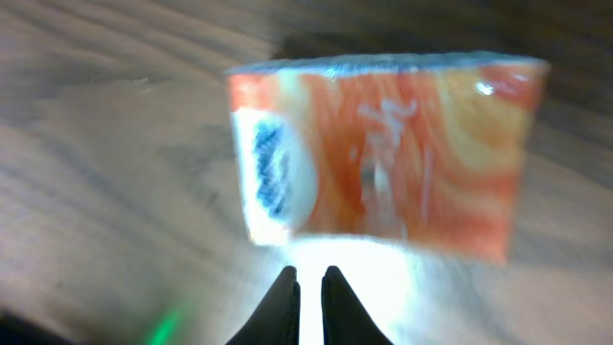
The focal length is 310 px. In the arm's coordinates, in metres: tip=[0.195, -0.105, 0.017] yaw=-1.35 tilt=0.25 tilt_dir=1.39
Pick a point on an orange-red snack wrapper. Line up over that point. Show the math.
Orange-red snack wrapper: pixel (379, 137)
Spot straight below the gripper: (323, 232)
Error right in the picture ≈ 0.018 m
Error up in the picture ≈ 0.048 m
Picture right, in the arm's axes = (cos(yaw), sin(yaw)) = (cos(-1.35), sin(-1.35)) = (0.219, -0.976)
Picture up, in the arm's axes = (-sin(yaw), cos(yaw)) = (0.976, 0.219)
Move = error right × picture right + error up × picture up = 0.018 × (0.219, -0.976) + 0.048 × (0.976, 0.219) = (0.051, -0.007) m
Goal = tip + move = (0.195, -0.105) + (0.051, -0.007) = (0.246, -0.112) m
Distance to move = √(0.051² + (-0.007)²) = 0.051 m
Lined up before the move (within 0.02 m)? 0.051 ≥ 0.02, so no
